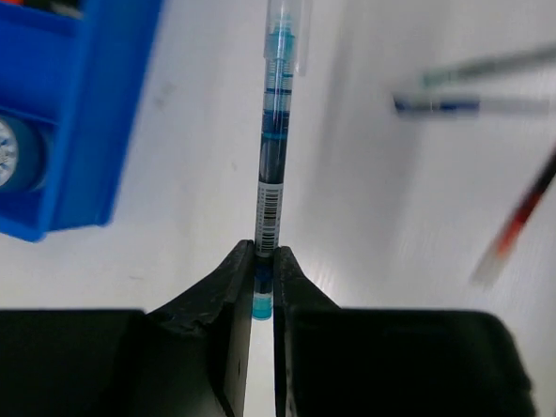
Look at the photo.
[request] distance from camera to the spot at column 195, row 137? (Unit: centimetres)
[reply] 32.6 centimetres
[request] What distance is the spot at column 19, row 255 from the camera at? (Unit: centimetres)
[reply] 36.5 centimetres
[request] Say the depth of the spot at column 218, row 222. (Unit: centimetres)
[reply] 32.8 centimetres
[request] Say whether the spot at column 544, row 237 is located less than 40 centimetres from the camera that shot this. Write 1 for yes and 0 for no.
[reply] 1
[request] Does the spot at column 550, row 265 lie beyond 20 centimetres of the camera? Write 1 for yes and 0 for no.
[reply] 1
